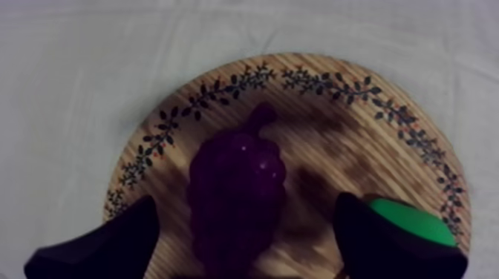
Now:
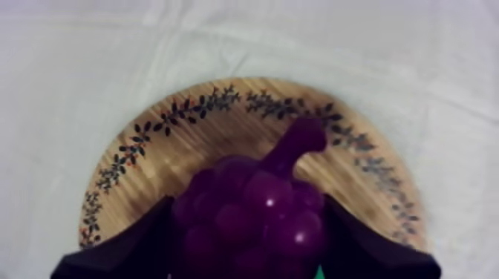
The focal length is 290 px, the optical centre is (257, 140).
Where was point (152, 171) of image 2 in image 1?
[182, 159]
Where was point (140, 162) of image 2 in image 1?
[168, 152]
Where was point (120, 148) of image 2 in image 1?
[145, 138]
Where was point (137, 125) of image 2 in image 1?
[162, 111]
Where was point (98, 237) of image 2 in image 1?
hidden
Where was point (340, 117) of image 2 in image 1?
[379, 90]
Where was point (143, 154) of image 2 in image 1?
[171, 143]
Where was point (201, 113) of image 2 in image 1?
[234, 93]
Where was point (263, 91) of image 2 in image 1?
[299, 67]
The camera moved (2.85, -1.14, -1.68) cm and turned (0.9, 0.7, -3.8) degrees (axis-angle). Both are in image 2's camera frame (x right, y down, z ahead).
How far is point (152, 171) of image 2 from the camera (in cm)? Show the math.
Match in image 1: (182, 159)
Lens distortion: too large to triangulate
Depth ≈ 23.6 cm
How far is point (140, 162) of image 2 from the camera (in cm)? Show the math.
Match in image 1: (168, 152)
Lens distortion: too large to triangulate
Depth ≈ 23.7 cm
